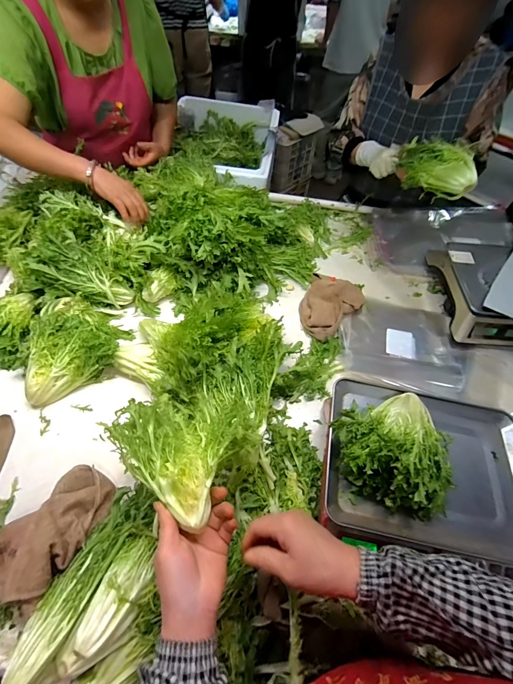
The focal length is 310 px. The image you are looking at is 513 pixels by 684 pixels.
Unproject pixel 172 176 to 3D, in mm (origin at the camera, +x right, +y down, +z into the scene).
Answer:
(-265, -520, 964)

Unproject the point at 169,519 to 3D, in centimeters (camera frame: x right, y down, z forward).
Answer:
(-10.3, 21.1, 36.3)

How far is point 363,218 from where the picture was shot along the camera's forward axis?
3.380 feet

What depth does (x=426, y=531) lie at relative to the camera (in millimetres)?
444

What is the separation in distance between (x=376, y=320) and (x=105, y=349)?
0.645 metres

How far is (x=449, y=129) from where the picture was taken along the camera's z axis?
83.9 cm

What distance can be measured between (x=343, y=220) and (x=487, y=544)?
2.973 ft

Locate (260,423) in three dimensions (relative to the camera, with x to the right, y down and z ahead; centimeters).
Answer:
(0.8, 15.1, 56.8)

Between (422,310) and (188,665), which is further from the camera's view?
(422,310)

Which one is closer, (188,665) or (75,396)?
(188,665)

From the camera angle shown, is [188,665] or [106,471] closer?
[188,665]

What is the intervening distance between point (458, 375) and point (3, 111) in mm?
1132

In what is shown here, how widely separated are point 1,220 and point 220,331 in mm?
685

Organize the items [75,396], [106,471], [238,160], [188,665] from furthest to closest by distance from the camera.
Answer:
[238,160] → [75,396] → [106,471] → [188,665]

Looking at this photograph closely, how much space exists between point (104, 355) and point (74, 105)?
695mm

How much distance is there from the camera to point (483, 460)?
19.91 inches

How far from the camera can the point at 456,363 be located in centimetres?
71.6

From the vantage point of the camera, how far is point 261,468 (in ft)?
1.831

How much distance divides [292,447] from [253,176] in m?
0.881

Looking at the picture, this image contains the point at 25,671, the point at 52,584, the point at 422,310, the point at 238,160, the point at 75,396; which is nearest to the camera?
the point at 25,671

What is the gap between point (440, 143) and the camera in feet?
2.207

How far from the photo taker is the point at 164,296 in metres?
0.770

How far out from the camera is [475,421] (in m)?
0.547
